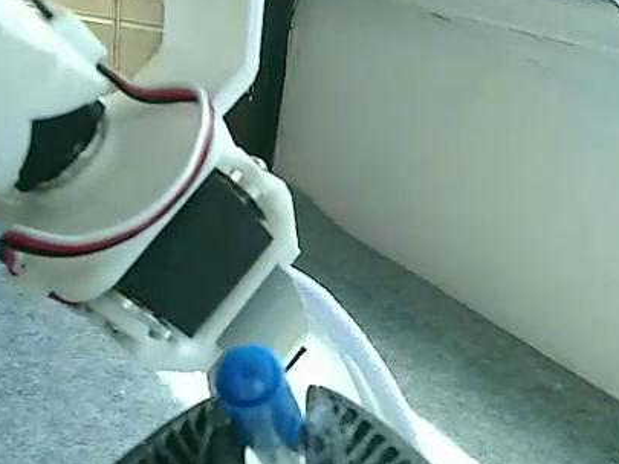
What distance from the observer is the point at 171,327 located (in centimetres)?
14.9

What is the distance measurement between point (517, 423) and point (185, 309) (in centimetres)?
37.8

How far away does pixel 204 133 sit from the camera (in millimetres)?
139

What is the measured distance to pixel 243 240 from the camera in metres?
0.15

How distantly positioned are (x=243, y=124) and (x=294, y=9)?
5.35 inches

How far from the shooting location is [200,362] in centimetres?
15.7

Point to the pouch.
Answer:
[352, 359]

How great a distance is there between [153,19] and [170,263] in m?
0.65

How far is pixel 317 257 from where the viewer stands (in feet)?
2.21

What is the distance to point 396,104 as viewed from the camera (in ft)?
2.17

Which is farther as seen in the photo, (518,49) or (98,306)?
(518,49)

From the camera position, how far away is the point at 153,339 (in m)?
0.15

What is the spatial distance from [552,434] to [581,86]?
9.83 inches

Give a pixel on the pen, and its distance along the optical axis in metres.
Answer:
(259, 393), 0.111 metres

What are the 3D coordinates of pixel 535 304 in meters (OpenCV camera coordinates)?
(0.187, 0.060, 0.566)

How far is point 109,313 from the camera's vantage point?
142 millimetres

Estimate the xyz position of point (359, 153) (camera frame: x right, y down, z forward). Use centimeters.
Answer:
(5.2, -8.0, 71.2)

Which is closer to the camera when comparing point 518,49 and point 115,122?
point 115,122

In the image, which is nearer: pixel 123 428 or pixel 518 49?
pixel 123 428
